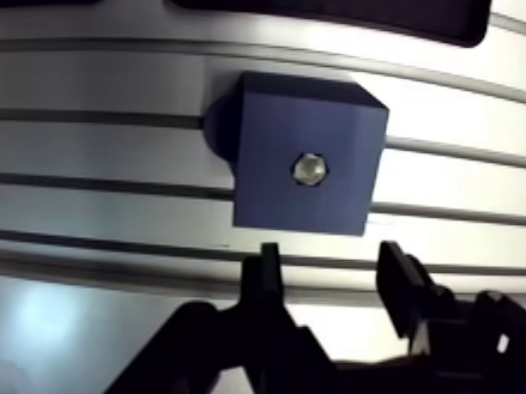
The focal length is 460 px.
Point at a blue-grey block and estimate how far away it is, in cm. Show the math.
Pixel: (314, 116)
Endpoints: (239, 148), (377, 161)
Size in the image = √((377 − 239)² + (161 − 148)²) = 139 px
Actual size ≈ 7.2 cm
Distance = focal length × actual size ÷ size in the image = 460 × 7.2 ÷ 139 = 23.8 cm
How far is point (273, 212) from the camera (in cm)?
24.4
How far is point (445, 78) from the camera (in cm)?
28.3
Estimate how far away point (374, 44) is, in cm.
27.0
